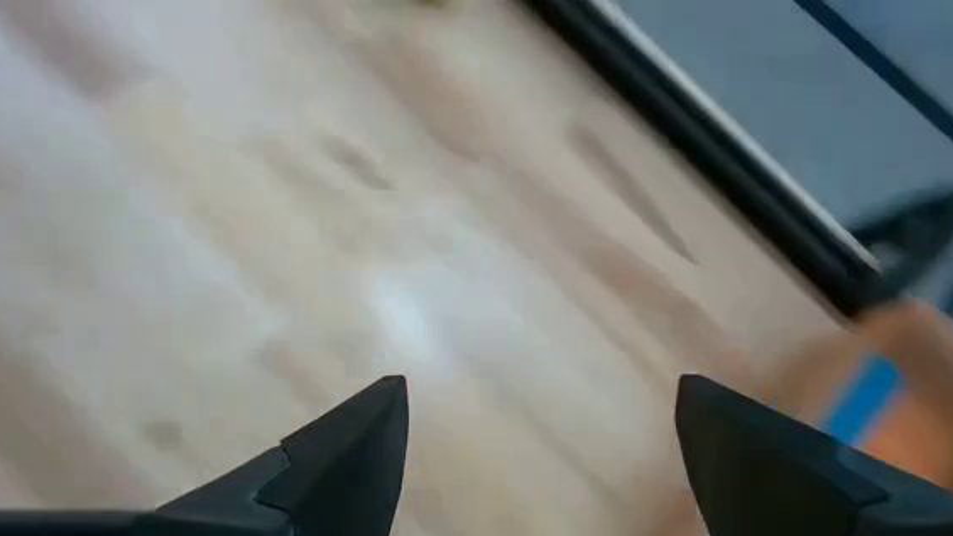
Which is closer to the end-of-arm tool, the orange tray @ column 936, row 366 or the blue block @ column 860, row 406?
1) the orange tray
2) the blue block
2

